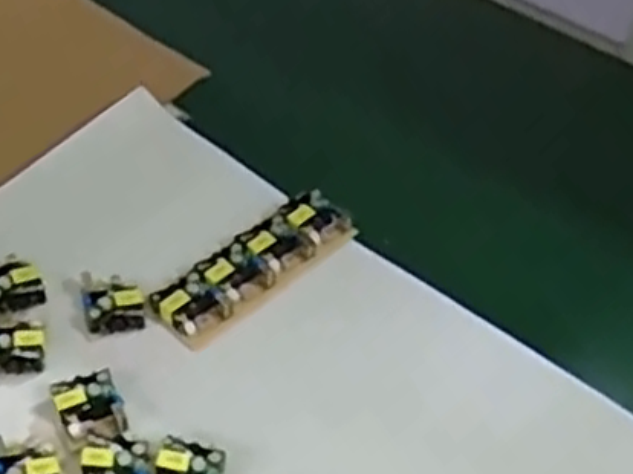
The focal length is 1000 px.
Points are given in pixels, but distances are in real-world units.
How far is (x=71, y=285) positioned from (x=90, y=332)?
0.04 meters

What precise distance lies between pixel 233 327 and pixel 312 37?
28.6 centimetres

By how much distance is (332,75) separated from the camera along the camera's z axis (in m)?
0.77

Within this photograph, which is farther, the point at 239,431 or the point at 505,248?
the point at 505,248

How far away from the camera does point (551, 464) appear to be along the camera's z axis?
537 millimetres

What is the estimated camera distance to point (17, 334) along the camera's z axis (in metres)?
0.54

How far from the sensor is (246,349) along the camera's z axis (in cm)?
56.3

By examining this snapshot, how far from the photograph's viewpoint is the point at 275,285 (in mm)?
591

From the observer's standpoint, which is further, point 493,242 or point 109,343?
point 493,242

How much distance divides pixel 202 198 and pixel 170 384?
12.7cm

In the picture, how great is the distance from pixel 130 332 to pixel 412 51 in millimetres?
320

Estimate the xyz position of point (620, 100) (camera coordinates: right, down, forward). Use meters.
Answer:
(0.229, -0.103, 0.775)

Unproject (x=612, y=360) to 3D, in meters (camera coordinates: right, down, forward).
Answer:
(0.237, 0.099, 0.815)

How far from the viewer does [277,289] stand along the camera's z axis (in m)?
0.59

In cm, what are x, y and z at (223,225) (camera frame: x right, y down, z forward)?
(-5.8, -0.7, 62.0)

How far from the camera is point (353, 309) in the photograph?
1.927 feet

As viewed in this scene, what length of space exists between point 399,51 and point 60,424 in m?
0.38

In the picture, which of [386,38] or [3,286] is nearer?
[3,286]

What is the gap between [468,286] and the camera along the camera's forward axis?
807 mm

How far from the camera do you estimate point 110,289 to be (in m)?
0.56

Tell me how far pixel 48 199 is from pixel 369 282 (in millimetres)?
202
